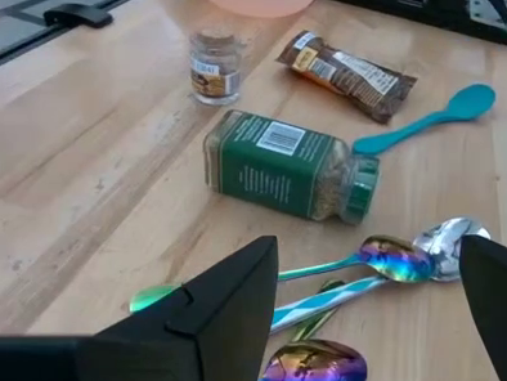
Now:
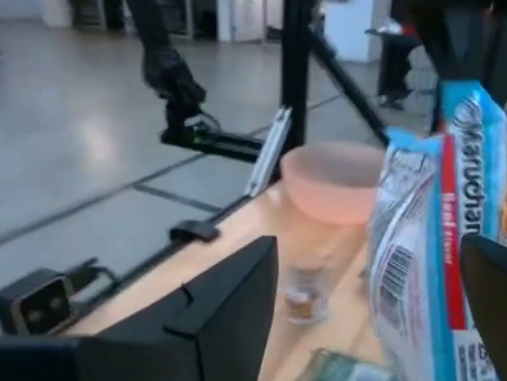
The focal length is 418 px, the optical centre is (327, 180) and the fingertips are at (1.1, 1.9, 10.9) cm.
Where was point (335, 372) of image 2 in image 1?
[248, 128]
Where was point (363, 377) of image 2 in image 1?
[278, 131]
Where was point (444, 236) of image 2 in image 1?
out of view
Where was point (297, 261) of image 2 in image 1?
[203, 31]
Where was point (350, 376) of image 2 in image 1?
[265, 131]
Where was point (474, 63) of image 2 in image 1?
out of view
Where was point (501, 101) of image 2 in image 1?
out of view
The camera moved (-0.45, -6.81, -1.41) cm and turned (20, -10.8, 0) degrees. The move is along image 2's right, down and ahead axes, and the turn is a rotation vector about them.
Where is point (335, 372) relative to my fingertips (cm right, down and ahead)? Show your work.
In image 1: (248, 128)
Lens distortion: small
Without the rotation = (248, 128) rotated by (-20, 10.8, 0) degrees = (328, 276)
Parallax in y = 276 - 372 = -96 px
Pixels from centre = 276 - 180 = 96 px
Depth = (focal length · move down - pixels from centre · move ahead) / parallax = (418 · (-6.81) - 96 · (-1.41)) / (-96) = (-2846.58 - (-135.36)) / (-96) = -2711.22 / (-96) = 28.2 cm
Right of the camera = (x - centre x) · depth / focal length = (335 - 327) · 28.2 / 418 = 0.5 cm
Down from the camera = (y - centre y) · depth / focal length = (372 - 180) · 28.2 / 418 = 13.0 cm
Offset = (right, down, depth) - fingertips = (0.5, 13.0, 28.2) - (1.1, 1.9, 10.9) = (-0.6, 11.1, 17.3) cm
If I closed now, would that point be between the fingertips? no
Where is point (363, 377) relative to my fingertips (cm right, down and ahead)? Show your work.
In image 1: (278, 131)
Lens distortion: small
Without the rotation = (278, 131) rotated by (-20, 10.8, 0) degrees = (358, 279)
Parallax in y = 279 - 377 = -98 px
Pixels from centre = 279 - 180 = 99 px
Depth = (focal length · move down - pixels from centre · move ahead) / parallax = (418 · (-6.81) - 99 · (-1.41)) / (-98) = (-2846.58 - (-139.59)) / (-98) = -2706.99 / (-98) = 27.6 cm
Right of the camera = (x - centre x) · depth / focal length = (363 - 327) · 27.6 / 418 = 2.4 cm
Down from the camera = (y - centre y) · depth / focal length = (377 - 180) · 27.6 / 418 = 13.0 cm
Offset = (right, down, depth) - fingertips = (2.4, 13.0, 27.6) - (1.1, 1.9, 10.9) = (1.3, 11.1, 16.7) cm
If I closed now, would that point be between the fingertips? no
